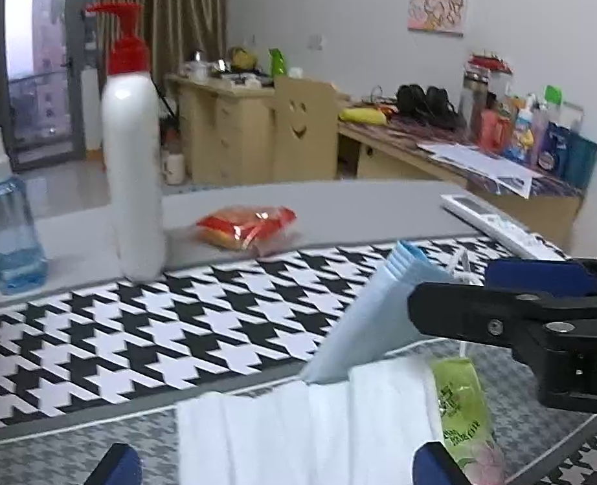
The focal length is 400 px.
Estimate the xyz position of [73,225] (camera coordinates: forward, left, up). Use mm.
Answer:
(354, 221, 28)

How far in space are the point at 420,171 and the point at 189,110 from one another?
2039 mm

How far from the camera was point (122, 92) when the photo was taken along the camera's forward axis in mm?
220

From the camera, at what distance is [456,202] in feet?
1.513

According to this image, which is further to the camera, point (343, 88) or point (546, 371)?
point (343, 88)

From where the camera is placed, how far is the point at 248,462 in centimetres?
14.2

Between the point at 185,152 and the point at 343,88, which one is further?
the point at 185,152

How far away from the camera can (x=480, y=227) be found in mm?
427

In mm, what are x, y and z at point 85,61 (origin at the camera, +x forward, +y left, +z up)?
(2988, 1828, 1760)

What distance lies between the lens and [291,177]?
126.9 centimetres

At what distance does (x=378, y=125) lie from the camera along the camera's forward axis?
1024mm

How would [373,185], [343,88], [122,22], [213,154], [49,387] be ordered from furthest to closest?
[213,154]
[343,88]
[373,185]
[122,22]
[49,387]

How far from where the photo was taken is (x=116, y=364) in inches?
7.82

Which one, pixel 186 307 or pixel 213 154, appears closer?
pixel 186 307

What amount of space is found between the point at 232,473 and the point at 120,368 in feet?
0.321

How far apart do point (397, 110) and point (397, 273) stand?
1.257 m

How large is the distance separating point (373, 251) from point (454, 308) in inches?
9.00

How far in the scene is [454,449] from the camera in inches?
4.93

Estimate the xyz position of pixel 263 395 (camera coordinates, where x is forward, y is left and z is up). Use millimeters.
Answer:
(191, 17, -77)

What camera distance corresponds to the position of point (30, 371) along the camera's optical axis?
185mm

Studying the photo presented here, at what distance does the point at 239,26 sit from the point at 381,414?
136.66 inches

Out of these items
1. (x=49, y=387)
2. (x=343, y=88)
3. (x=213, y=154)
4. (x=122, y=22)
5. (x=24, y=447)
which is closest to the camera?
(x=24, y=447)

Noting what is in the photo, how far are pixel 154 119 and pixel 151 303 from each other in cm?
12.3
